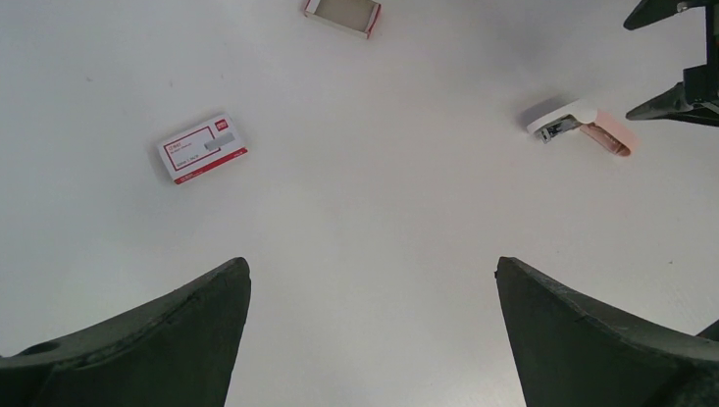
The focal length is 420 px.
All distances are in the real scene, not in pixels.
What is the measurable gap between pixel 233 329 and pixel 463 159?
1.050 ft

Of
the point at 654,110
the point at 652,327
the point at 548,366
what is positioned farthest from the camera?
the point at 654,110

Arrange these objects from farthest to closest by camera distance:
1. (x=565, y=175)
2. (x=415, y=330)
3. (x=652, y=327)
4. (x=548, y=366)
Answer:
(x=565, y=175) > (x=415, y=330) > (x=548, y=366) > (x=652, y=327)

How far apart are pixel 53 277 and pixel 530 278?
0.390 meters

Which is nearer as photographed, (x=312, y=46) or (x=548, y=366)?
(x=548, y=366)

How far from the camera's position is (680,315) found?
0.387m

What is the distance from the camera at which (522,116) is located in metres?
0.423

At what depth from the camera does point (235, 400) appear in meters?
0.346

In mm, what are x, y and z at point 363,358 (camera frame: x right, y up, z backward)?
(4, -134, -360)

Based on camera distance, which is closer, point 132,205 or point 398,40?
point 132,205

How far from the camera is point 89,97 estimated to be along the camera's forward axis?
1.304ft

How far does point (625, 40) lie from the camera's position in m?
0.453

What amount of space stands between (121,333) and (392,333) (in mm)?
307

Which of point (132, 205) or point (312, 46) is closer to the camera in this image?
point (132, 205)

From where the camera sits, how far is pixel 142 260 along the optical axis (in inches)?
14.47

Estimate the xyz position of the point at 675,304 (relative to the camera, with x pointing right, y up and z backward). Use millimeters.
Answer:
(307, -98, -390)

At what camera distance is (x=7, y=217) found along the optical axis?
369 millimetres

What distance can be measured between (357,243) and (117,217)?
0.688 ft

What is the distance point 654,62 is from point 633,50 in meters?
0.027

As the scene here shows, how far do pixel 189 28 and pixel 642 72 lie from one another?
0.471m

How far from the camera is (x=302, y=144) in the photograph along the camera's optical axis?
0.400 meters

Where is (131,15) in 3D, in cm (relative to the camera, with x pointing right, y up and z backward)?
(-21.7, 18.0, -41.9)

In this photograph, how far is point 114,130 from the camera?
1.285ft
